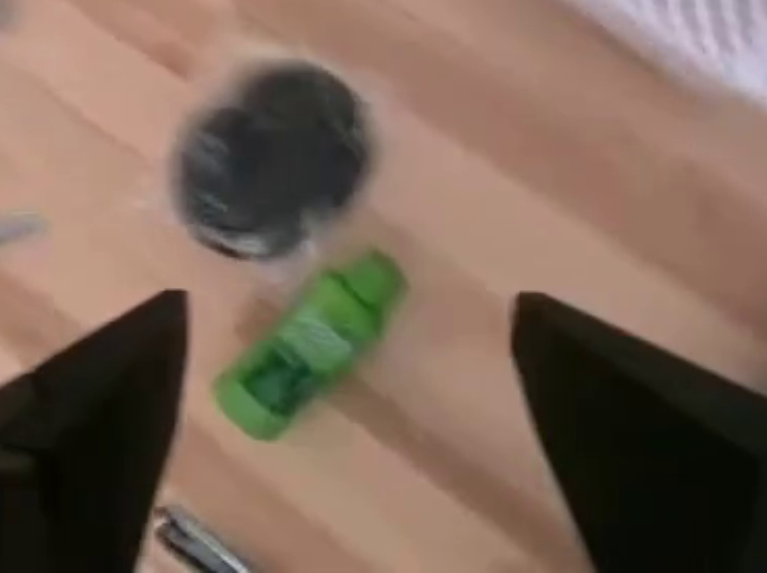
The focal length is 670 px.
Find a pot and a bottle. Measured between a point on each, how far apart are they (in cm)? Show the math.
Pot: pixel (271, 154), depth ≈ 30.4 cm
Bottle: pixel (308, 341), depth ≈ 28.6 cm
Gap across the image ≈ 8.2 cm
Depth gap = 30.4 - 28.6 = 1.8 cm
Total distance = √(gap across the image² + depth gap²) = √(8.2² + 1.8²) = 8.4 cm
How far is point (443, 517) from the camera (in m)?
0.300
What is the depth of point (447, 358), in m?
0.292
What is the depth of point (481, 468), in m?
0.293
